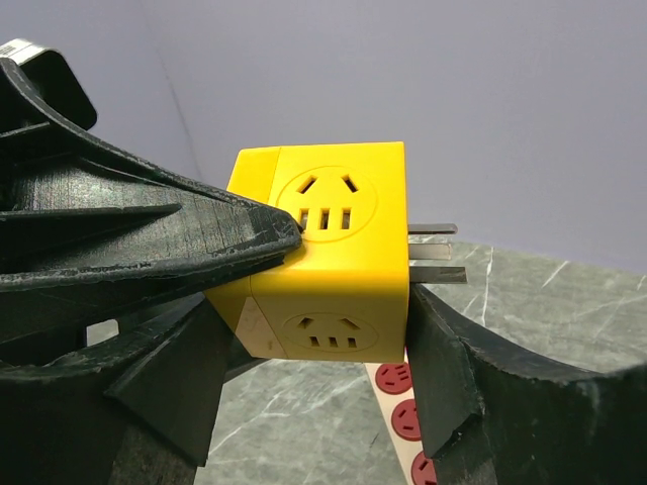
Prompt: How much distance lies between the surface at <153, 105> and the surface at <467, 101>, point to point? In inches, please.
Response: About 21.7 inches.

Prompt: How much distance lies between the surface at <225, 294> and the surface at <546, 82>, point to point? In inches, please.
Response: About 17.5 inches.

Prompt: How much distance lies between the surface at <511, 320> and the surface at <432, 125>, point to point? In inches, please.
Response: About 10.2 inches.

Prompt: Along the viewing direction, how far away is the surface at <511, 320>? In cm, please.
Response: About 44.1 centimeters.

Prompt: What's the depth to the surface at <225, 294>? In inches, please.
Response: About 4.4 inches.

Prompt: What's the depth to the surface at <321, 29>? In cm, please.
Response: About 52.1 centimeters.

